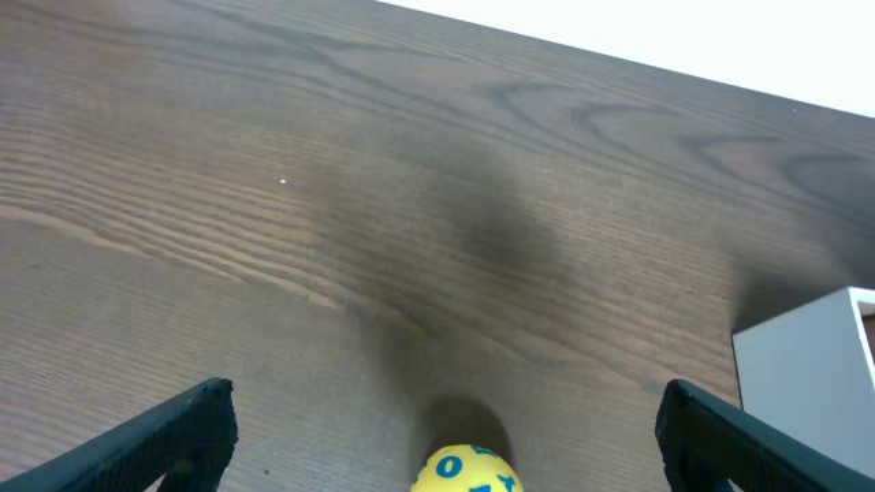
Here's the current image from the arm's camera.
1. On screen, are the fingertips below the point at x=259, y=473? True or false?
False.
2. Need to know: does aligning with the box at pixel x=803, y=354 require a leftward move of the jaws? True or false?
false
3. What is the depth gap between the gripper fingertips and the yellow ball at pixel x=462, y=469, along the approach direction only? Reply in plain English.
89 mm ahead.
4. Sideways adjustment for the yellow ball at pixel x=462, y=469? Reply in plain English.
Around 11 mm right.
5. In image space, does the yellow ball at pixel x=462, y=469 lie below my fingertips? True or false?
True.
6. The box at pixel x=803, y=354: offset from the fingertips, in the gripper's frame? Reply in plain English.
It's 228 mm right, 111 mm down and 149 mm forward in the gripper's frame.
